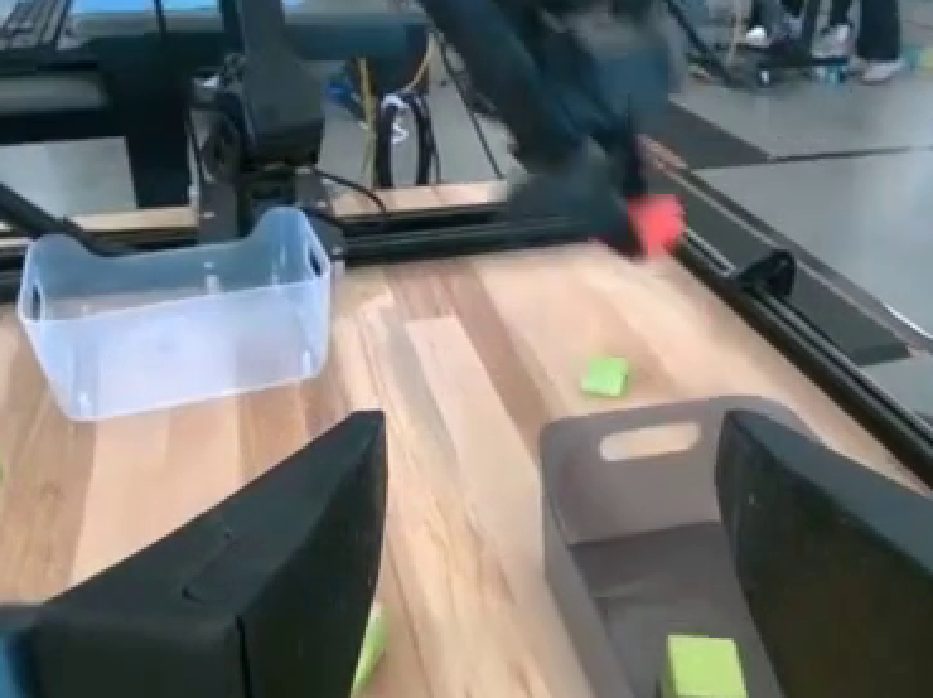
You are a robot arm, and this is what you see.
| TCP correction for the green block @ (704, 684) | 8.3 cm to the right; 20.8 cm down. |
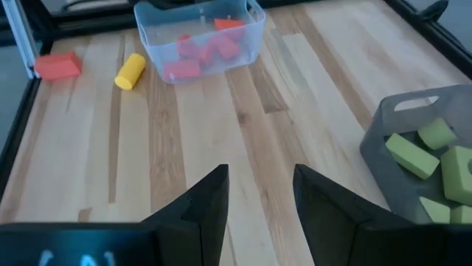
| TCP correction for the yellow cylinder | 19.1 cm to the left; 1.6 cm up. |
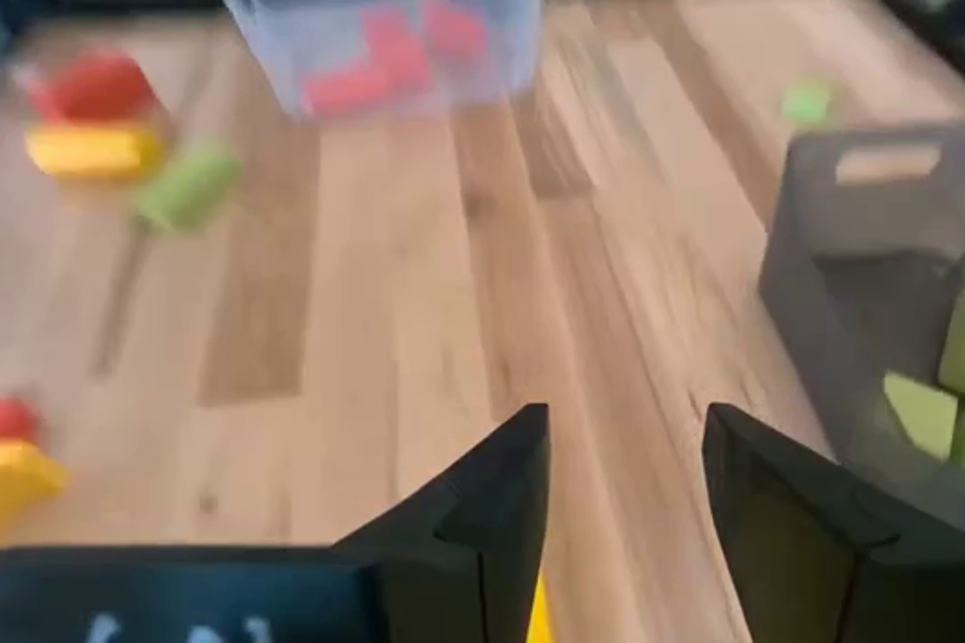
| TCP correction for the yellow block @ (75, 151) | 30.5 cm to the left; 3.3 cm up. |
